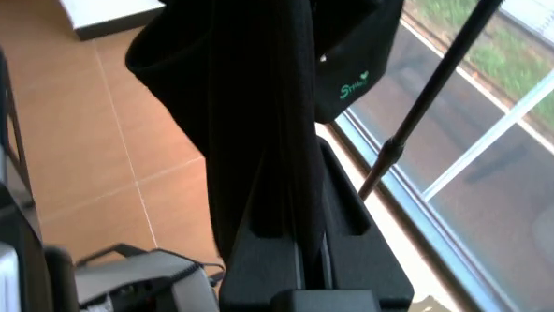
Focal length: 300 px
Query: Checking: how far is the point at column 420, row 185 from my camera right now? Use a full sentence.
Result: The point at column 420, row 185 has a depth from the camera of 1.34 metres.
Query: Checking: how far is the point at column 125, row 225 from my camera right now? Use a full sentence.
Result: The point at column 125, row 225 has a depth from the camera of 1.18 metres.
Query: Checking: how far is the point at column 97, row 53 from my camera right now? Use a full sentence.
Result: The point at column 97, row 53 has a depth from the camera of 1.65 metres.
